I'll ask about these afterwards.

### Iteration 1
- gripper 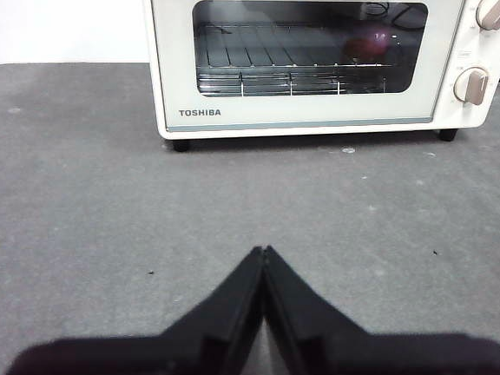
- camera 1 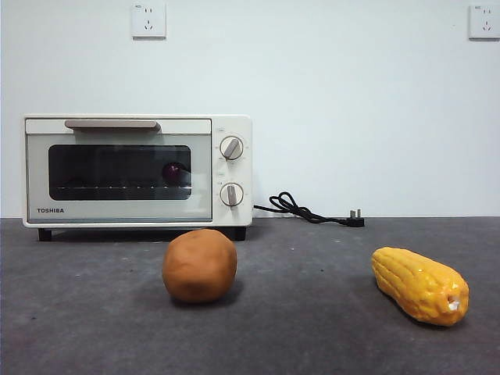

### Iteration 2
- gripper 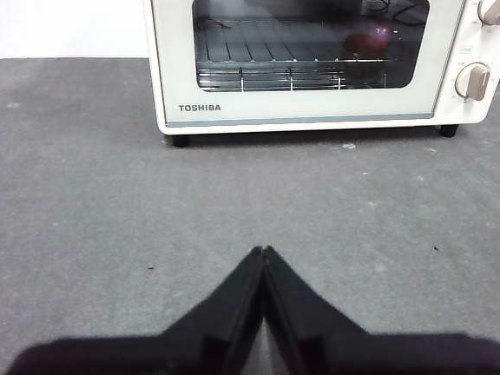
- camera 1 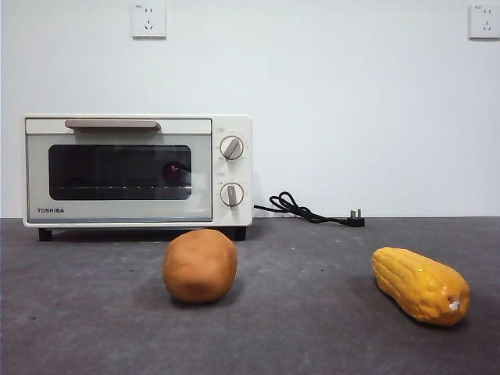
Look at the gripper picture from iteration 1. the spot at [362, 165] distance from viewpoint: 17 inches
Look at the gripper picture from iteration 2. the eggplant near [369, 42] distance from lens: 15 inches
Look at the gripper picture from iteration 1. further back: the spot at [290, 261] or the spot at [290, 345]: the spot at [290, 261]
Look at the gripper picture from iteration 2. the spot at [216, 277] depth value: 11 inches
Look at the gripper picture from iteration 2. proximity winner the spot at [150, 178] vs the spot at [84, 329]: the spot at [84, 329]
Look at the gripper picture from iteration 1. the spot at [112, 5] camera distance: 26 inches
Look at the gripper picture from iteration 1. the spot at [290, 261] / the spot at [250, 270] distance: 8 inches
